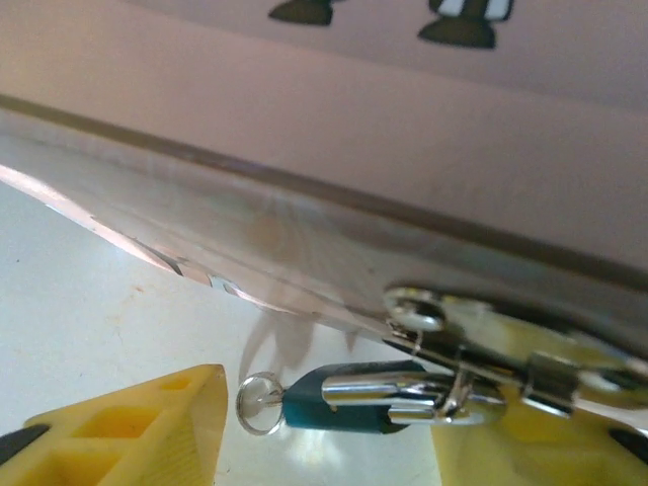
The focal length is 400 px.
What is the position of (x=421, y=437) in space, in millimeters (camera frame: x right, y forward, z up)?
(25, 99, -49)

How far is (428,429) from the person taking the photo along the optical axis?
0.328 ft

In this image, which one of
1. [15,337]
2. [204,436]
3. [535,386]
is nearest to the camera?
[535,386]

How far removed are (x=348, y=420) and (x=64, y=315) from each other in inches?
3.90

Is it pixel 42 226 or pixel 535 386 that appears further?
pixel 42 226

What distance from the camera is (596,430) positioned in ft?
0.209

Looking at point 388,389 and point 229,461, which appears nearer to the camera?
point 388,389

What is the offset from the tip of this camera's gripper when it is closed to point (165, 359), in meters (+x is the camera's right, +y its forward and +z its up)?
(-0.047, 0.023, -0.001)

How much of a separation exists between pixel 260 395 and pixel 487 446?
65 millimetres

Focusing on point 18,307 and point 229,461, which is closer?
point 229,461

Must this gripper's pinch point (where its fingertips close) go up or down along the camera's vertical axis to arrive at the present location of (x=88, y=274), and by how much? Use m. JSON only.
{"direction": "up", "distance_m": 0.023}

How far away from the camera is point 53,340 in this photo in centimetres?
12.4

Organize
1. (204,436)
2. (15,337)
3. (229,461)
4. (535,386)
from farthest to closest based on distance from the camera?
(15,337)
(229,461)
(204,436)
(535,386)

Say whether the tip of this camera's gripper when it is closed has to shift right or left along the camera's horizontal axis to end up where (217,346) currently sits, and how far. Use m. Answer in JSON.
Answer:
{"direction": "left", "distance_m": 0.032}

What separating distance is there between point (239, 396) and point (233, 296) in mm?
29

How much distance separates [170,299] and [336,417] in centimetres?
6.6

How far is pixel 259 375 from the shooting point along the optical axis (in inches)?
4.37

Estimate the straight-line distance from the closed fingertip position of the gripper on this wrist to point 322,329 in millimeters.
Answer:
21

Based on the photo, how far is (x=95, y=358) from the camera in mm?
120

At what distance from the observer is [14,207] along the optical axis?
0.146m

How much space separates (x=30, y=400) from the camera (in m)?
0.118

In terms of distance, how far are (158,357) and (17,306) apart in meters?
0.056

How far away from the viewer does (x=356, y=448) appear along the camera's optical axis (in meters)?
0.101

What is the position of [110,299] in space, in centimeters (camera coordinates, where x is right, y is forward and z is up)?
(-6.7, 12.6, -1.8)

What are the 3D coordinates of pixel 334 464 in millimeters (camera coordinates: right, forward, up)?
(3, 100, -56)

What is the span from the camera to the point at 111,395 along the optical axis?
75 millimetres

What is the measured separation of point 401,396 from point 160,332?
79mm
